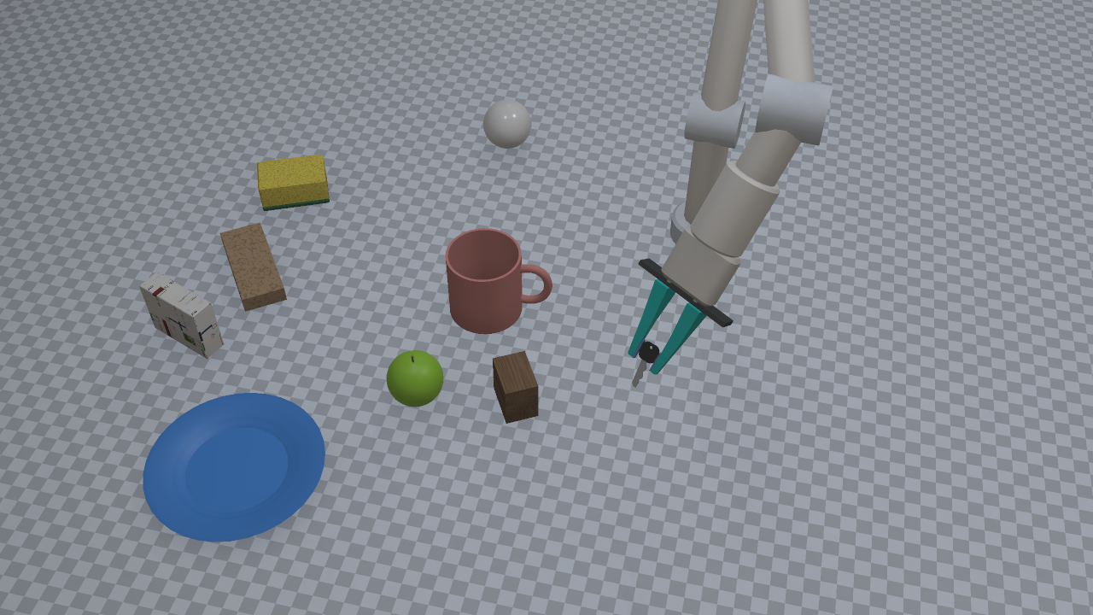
Please determine how far apart the box at 182,314 and the spot at pixel 192,325 are.
Close to 16 mm.

Distance of the box at 182,314 from the lens?
Somewhere near 1243 mm.

I'm checking: the mug at 493,295 further than 500 mm from the camera?
Yes.

i need the depth for the spot at pixel 192,325
That's 1244 mm.

